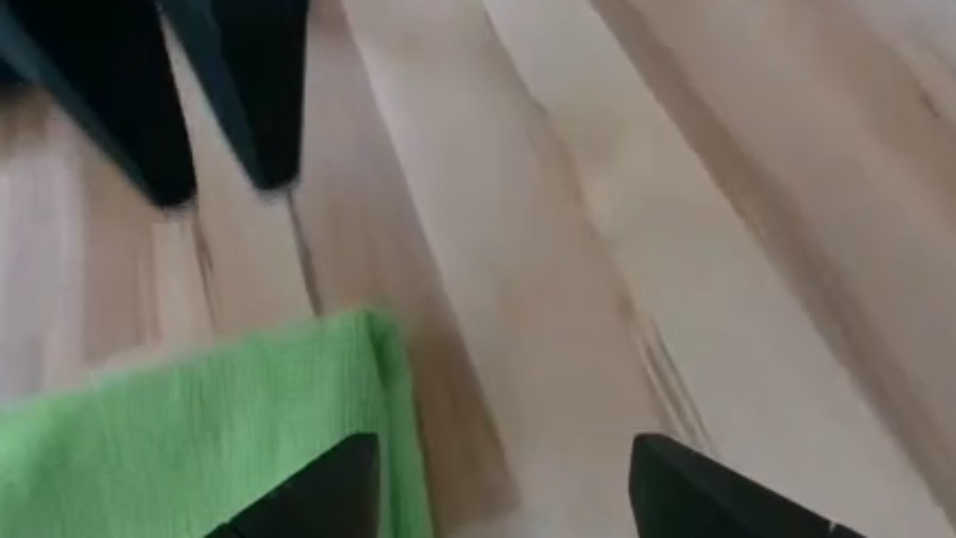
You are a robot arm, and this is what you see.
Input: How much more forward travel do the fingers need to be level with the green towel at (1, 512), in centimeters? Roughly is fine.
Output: 9
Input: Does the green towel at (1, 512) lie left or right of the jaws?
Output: left
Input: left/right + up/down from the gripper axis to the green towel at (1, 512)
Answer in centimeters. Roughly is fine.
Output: 15 left and 7 down
